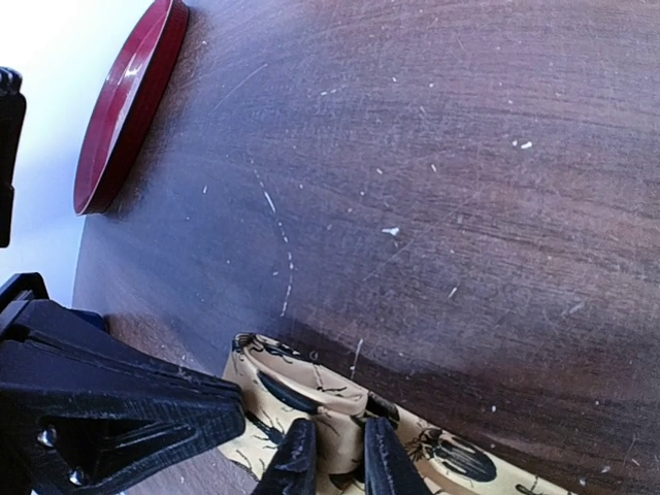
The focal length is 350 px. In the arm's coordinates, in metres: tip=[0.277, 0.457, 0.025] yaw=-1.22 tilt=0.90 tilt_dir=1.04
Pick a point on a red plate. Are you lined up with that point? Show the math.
Red plate: at (138, 85)
Going straight down, the gripper lands at: (340, 434)
Offset right in the image ≈ -0.198 m
Offset up in the image ≈ 0.230 m
Image right, in the arm's axes = (cos(yaw), sin(yaw)) = (cos(-1.22), sin(-1.22)) = (0.344, -0.939)
Image up, in the arm's axes = (-sin(yaw), cos(yaw)) = (0.939, 0.344)
Move = offset right × image right + offset up × image up = -0.198 × (0.344, -0.939) + 0.230 × (0.939, 0.344) = (0.148, 0.265) m
Target = tip + move = (0.277, 0.457) + (0.148, 0.265) = (0.425, 0.722) m
Distance to move = √(0.148² + 0.265²) = 0.304 m
Lined up (within 0.02 m)? 0.304 ≥ 0.02, so no
